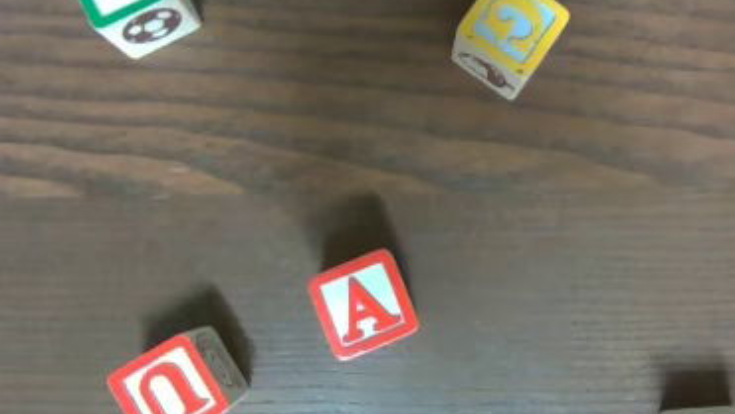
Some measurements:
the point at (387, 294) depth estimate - 21.5 cm
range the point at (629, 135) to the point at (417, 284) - 10.2 cm
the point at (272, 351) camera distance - 24.6 cm
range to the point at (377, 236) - 24.8 cm
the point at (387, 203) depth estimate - 24.9 cm
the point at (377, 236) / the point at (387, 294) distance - 3.7 cm
